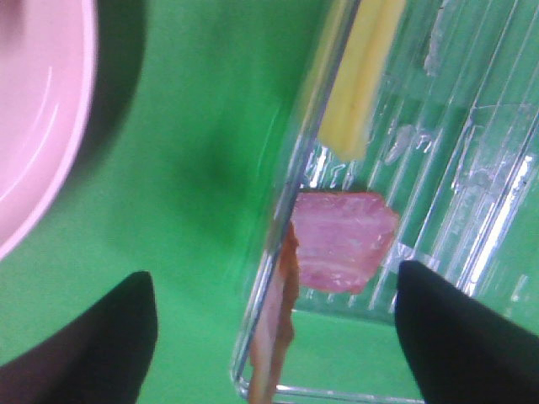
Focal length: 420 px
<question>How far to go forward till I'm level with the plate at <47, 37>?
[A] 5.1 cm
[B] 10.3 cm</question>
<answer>A</answer>
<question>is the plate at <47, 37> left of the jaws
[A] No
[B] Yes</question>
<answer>B</answer>
